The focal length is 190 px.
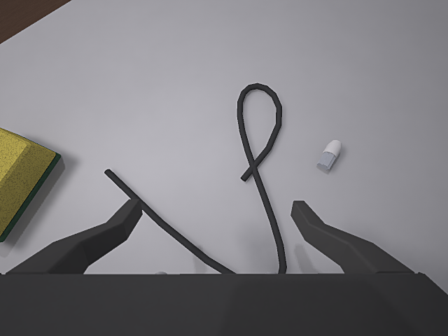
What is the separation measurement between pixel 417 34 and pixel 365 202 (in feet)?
0.788

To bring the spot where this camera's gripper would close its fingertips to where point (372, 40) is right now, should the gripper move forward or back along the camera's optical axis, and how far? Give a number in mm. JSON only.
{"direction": "forward", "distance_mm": 132}

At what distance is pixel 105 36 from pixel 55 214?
0.237 metres

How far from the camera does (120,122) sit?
0.747 feet

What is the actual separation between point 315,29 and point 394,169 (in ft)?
0.662

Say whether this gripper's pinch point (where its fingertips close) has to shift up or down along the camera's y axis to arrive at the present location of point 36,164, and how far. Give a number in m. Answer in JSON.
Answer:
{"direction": "up", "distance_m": 0.028}

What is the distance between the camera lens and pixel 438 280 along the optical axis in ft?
0.585

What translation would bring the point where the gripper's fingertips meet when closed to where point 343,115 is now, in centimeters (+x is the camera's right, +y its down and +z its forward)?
(14.3, -8.5, 10.7)

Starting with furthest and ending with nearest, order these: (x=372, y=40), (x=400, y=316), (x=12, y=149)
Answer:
(x=372, y=40) > (x=12, y=149) > (x=400, y=316)

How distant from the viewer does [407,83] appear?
0.231m

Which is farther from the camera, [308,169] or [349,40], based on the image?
[349,40]

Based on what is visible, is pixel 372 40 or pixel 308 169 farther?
pixel 372 40

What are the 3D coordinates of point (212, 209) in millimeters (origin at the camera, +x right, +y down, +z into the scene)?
(-12, 43, 200)

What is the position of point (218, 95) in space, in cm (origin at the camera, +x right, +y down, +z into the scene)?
(-0.6, -8.8, 23.3)

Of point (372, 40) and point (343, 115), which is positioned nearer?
point (343, 115)

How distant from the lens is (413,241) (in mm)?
187

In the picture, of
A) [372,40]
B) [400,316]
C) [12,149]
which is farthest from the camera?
[372,40]

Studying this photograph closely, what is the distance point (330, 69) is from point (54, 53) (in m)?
0.362

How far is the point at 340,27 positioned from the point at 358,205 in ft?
0.768

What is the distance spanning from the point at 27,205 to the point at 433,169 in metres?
0.435

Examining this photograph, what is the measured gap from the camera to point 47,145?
223mm

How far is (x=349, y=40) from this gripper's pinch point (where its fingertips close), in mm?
285

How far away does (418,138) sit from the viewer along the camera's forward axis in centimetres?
21.3

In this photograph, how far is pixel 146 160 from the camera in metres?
0.215

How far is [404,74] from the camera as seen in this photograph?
0.234 metres

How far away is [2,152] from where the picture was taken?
18.1cm

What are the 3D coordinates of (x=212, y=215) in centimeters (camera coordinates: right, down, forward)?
(-1.2, 5.0, 19.8)
